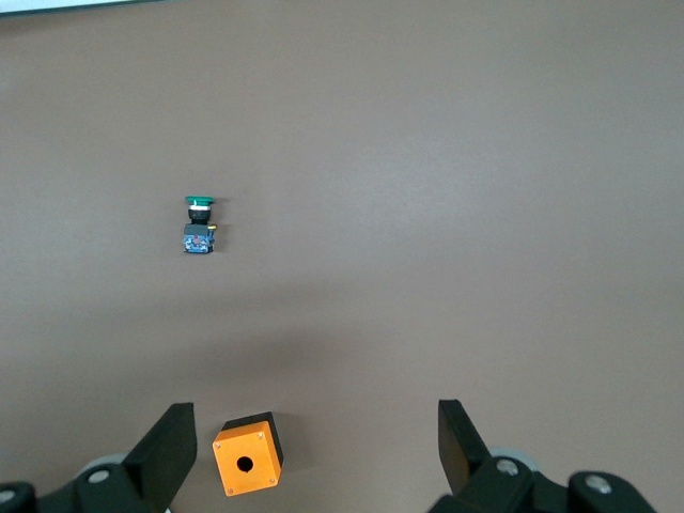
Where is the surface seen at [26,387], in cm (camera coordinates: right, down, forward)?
(-47.3, 19.2, 60.8)

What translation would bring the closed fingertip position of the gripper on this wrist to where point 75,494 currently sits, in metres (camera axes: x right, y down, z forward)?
(-0.054, -0.003, -0.066)

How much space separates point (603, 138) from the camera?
0.58 metres

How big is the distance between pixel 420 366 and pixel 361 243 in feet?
0.66

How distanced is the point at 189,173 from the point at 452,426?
55.2 cm

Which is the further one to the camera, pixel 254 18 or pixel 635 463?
pixel 635 463

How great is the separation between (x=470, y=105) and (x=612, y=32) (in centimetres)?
22.1

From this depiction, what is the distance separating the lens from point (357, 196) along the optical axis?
590mm

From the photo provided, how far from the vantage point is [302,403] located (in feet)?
2.01

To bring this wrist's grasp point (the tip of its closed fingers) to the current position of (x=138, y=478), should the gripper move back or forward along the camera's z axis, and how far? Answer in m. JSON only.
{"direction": "back", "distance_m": 0.052}

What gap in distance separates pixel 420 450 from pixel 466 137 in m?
0.46

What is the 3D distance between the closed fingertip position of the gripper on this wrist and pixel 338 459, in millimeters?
514

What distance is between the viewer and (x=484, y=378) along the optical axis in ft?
2.00

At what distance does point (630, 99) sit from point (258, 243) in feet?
1.86

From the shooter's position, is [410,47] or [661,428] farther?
[661,428]

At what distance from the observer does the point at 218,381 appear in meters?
0.61

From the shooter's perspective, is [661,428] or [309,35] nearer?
[309,35]

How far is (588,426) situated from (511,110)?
0.48 metres

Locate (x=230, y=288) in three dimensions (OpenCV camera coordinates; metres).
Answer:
(-0.165, 0.043, 0.599)

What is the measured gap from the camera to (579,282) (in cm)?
59.9

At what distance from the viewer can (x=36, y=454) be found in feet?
2.02

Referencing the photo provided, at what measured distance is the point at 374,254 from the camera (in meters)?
0.60

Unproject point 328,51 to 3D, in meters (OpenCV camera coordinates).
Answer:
(-0.022, -0.289, 0.575)

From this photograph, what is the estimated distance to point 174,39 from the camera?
22.60 inches

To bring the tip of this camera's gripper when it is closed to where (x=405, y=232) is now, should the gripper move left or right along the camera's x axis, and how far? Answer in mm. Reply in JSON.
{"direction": "right", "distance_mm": 98}
